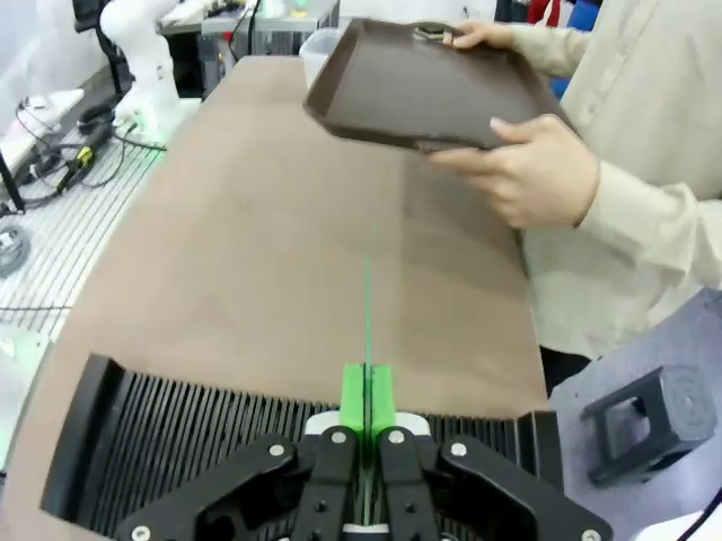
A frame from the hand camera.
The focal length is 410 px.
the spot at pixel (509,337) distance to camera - 47 cm
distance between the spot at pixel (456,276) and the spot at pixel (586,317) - 20 cm
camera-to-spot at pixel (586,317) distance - 52 cm
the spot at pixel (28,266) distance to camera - 63 cm
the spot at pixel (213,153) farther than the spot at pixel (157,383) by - 29 cm
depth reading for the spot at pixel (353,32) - 53 cm
